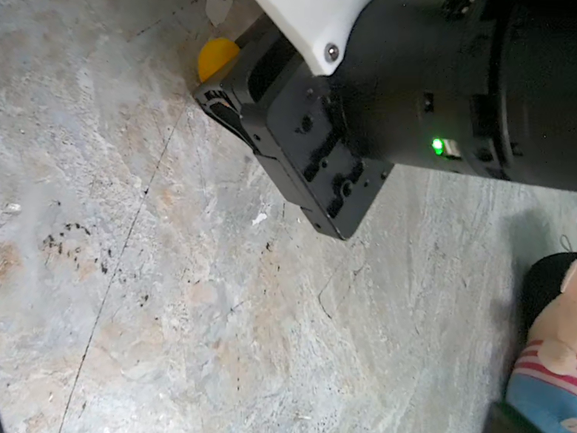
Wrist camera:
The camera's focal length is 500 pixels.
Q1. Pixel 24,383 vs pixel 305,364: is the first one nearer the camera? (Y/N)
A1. Y

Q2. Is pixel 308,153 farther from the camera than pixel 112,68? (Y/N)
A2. N

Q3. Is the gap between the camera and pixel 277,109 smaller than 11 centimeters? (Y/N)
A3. N

